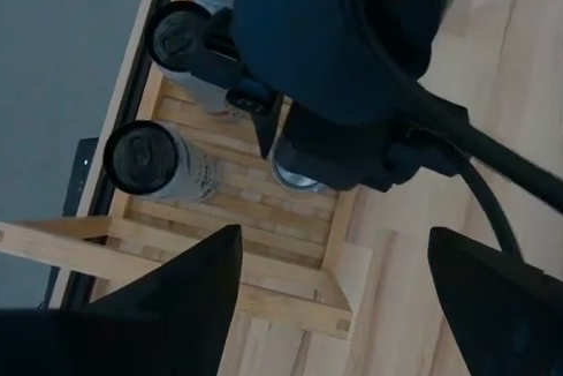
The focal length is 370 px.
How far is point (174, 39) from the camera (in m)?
0.27
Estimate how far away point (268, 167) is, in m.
0.42
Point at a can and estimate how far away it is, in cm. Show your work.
Location: (159, 167)
Endpoints: (155, 199), (167, 127)
Size in the image = sqrt((167 - 155)**2 + (199 - 127)**2) = 73 px
Actual size ~ 5.2 cm
Depth = focal length * actual size / size in the image = 370 * 5.2 / 73 = 26.4 cm
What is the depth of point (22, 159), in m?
1.20
